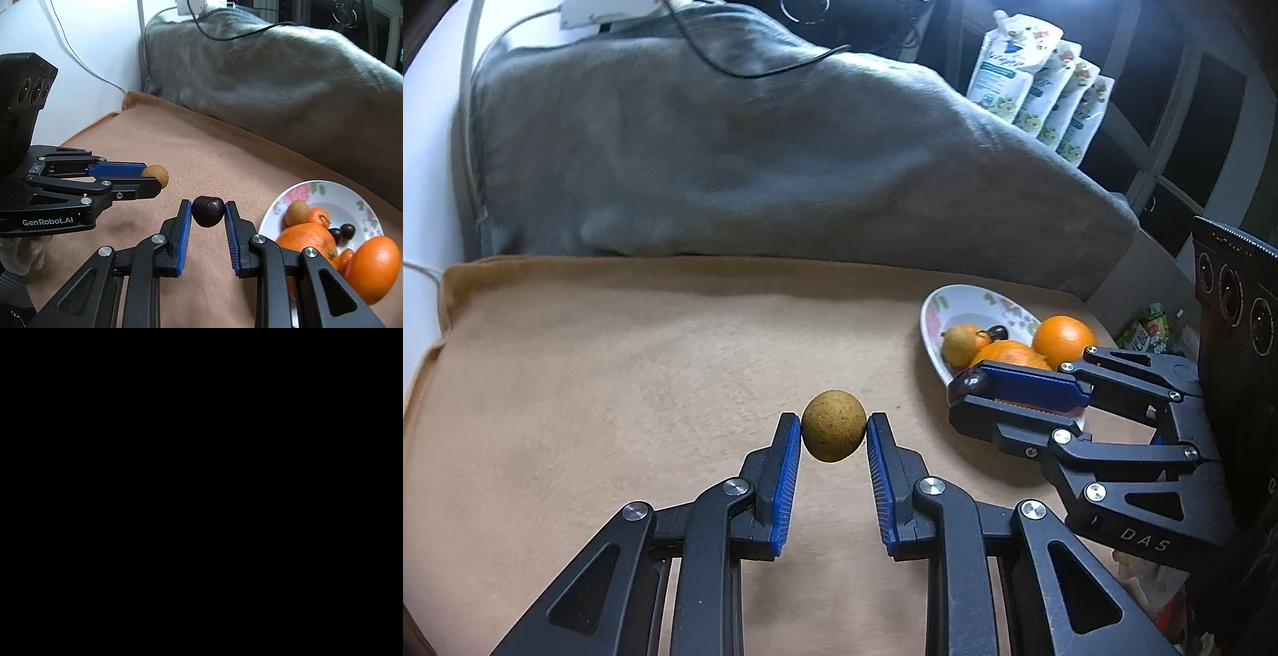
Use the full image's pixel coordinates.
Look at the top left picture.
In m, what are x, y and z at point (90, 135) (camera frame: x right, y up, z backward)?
(-0.251, 0.063, -0.335)

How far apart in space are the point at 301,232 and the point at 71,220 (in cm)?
15.8

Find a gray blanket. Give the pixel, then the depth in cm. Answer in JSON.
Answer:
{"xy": [275, 75], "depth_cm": 19.2}

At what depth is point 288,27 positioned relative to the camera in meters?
0.158

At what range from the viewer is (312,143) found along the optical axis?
0.201 meters

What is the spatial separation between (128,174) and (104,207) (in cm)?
5.9

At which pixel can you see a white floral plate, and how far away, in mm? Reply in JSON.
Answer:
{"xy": [343, 193], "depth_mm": 168}

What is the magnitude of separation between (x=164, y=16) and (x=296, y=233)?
1.632ft

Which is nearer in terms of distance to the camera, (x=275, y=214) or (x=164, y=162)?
(x=275, y=214)

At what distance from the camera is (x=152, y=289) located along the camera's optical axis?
50 mm

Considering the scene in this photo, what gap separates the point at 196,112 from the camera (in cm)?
32.9

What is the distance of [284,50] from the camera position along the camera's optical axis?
0.548ft

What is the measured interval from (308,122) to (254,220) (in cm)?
14.1

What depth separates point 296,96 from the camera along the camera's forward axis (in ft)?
0.600

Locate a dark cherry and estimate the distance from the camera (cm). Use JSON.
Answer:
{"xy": [208, 211], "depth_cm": 11.6}

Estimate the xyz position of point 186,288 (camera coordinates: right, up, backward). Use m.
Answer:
(-0.016, -0.124, -0.142)

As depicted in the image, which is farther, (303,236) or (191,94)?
(191,94)

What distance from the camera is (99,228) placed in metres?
0.188

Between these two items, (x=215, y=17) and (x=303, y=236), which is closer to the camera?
(x=303, y=236)

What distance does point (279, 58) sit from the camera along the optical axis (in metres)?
0.177
